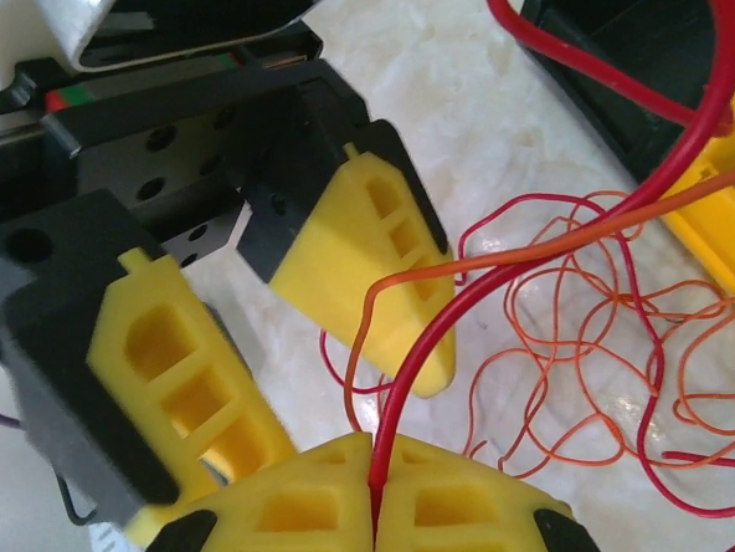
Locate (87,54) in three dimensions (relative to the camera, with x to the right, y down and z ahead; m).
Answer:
(-0.054, -0.042, 0.092)

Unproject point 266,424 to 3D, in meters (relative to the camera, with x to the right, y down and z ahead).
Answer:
(-0.018, 0.026, 0.087)

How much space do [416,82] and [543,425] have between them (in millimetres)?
234

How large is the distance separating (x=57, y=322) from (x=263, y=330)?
0.895 ft

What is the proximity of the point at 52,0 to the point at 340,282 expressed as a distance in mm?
85

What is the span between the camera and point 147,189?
10.2 centimetres

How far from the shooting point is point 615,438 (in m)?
0.214

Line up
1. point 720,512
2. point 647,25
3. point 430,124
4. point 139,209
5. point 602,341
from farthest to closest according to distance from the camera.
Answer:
point 430,124
point 647,25
point 602,341
point 720,512
point 139,209

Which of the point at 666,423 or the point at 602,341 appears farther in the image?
the point at 602,341

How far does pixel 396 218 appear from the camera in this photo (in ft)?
0.412

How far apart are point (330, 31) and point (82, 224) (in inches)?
14.73

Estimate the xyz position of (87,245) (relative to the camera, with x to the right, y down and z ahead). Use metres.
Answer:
(-0.045, -0.005, 0.077)

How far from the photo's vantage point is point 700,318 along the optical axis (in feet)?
0.688

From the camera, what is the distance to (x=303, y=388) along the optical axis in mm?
308

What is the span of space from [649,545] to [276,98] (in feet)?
0.720

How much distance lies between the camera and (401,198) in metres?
0.128

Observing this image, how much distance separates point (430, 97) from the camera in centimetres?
32.4

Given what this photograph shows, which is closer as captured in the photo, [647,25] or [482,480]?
[482,480]

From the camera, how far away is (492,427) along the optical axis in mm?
243

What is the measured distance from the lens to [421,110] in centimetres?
32.5

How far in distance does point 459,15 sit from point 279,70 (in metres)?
0.264

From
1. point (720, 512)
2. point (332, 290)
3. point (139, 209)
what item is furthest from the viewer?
point (720, 512)

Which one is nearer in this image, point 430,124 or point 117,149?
point 117,149
